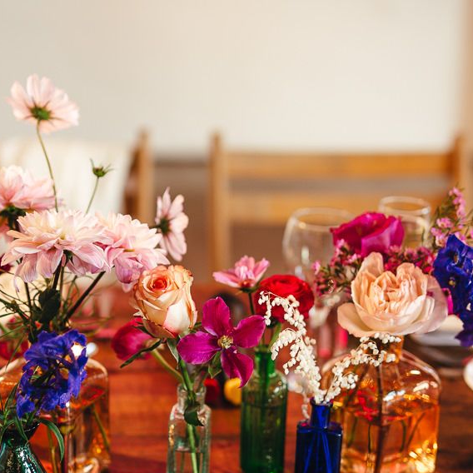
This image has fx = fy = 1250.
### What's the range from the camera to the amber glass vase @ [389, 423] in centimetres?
About 120cm

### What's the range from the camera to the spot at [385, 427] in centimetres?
About 120cm

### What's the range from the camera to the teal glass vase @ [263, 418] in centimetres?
About 122cm

